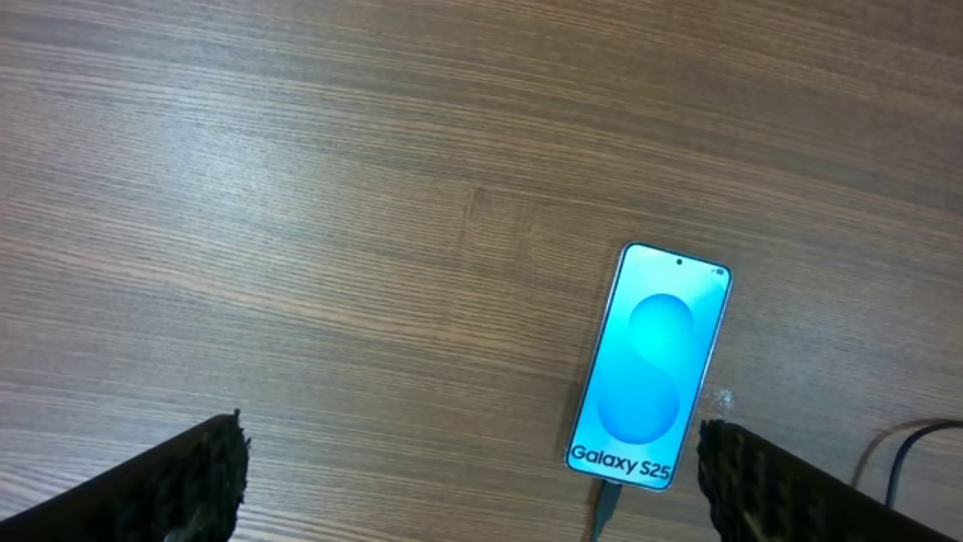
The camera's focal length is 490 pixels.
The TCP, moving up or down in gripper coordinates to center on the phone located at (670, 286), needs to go 0.066 metres down.
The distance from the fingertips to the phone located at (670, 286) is 0.233 metres.
